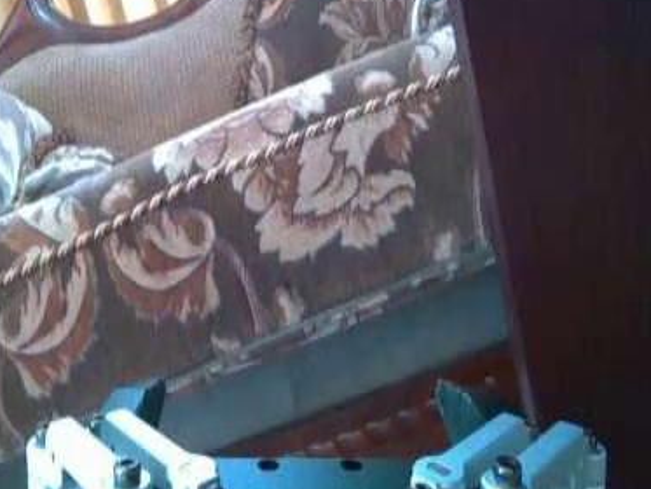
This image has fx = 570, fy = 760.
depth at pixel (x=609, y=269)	15.0 inches.
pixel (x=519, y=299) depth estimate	15.1 inches.
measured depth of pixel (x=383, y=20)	47.6 inches.
